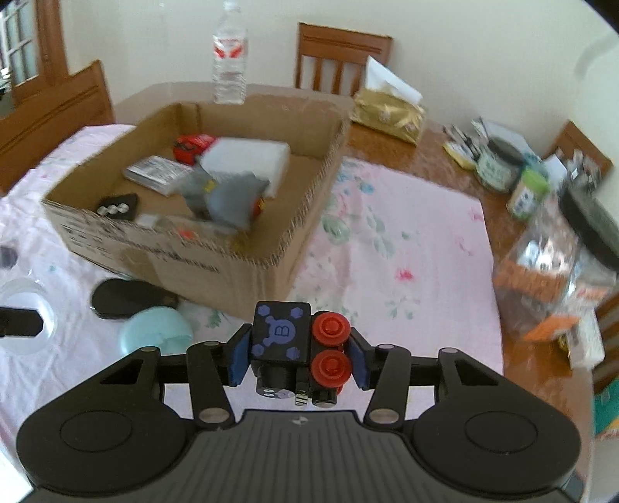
Looking through the camera, the teal lid near (154, 334) is about 185 millimetres away.
Measured from the camera, the point at (95, 205) is 266 millimetres away.
Going straight from the point at (288, 199) to the teal lid near (154, 334) covers 191 millimetres.
